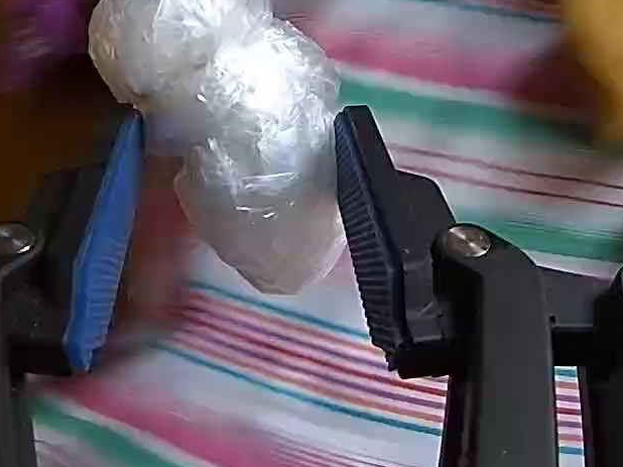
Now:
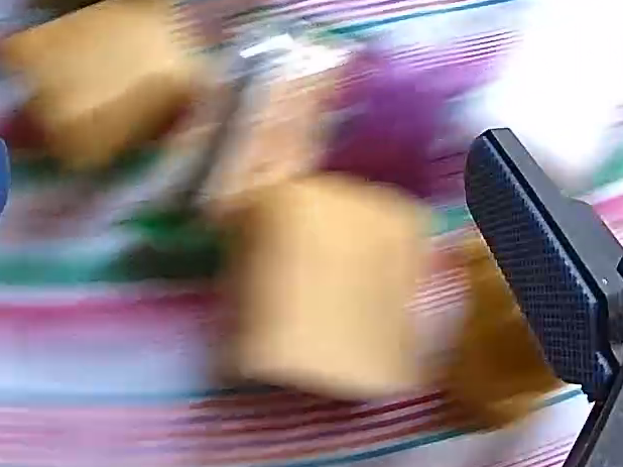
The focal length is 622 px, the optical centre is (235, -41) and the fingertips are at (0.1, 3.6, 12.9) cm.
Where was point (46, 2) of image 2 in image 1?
out of view
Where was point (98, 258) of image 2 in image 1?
[605, 234]
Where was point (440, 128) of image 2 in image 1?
out of view
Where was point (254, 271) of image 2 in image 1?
out of view
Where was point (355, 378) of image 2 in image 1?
out of view
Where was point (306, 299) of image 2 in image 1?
out of view
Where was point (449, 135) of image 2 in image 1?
out of view
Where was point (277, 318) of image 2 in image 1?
out of view
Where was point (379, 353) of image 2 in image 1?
out of view
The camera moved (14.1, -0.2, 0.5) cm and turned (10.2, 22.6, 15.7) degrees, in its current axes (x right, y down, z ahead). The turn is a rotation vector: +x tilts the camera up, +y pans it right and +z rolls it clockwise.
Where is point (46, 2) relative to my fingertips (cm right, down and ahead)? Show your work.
In image 1: out of view, so can't triangulate
Estimated depth ≈ 29.2 cm
Right of the camera ≈ -9.1 cm
Down from the camera ≈ 2.1 cm
From the fingertips = (right, down, depth) - fingertips = (-9.1, 2.1, 29.2) - (0.1, 3.6, 12.9) = (-9.2, -1.5, 16.3) cm
Would closing now pinch that exact spot? no
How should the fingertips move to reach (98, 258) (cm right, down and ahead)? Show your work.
In image 1: (605, 234)
Lens distortion: too large to triangulate
Estimated depth ≈ 21.6 cm
Right of the camera ≈ -5.3 cm
Down from the camera ≈ 11.6 cm
From the fingertips = (right, down, depth) - fingertips = (-5.3, 11.6, 21.6) - (0.1, 3.6, 12.9) = (-5.4, 8.0, 8.7) cm
Would closing now pinch that exact spot? no
